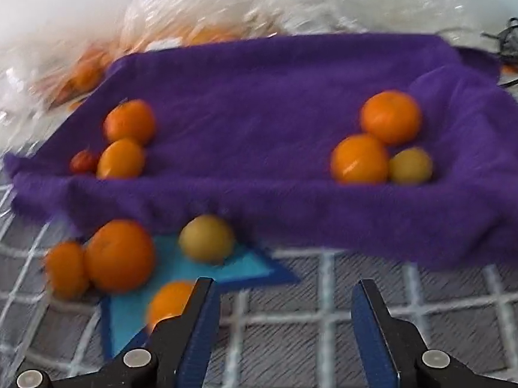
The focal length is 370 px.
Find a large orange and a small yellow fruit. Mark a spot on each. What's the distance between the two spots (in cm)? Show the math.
Large orange: pixel (358, 161), depth: about 19.9 cm
Small yellow fruit: pixel (412, 166), depth: about 19.5 cm
Difference in the image plane: about 3.0 cm
Depth difference = 19.9 - 19.5 = 0.4 cm
Distance = sqrt(difference in the image plane^2 + depth difference^2) = sqrt(3.0^2 + 0.4^2) = 3.0 cm
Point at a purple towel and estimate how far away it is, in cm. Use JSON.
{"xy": [252, 117], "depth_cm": 28.9}
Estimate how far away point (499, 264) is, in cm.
16.3
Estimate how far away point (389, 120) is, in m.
0.226
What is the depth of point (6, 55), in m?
0.375
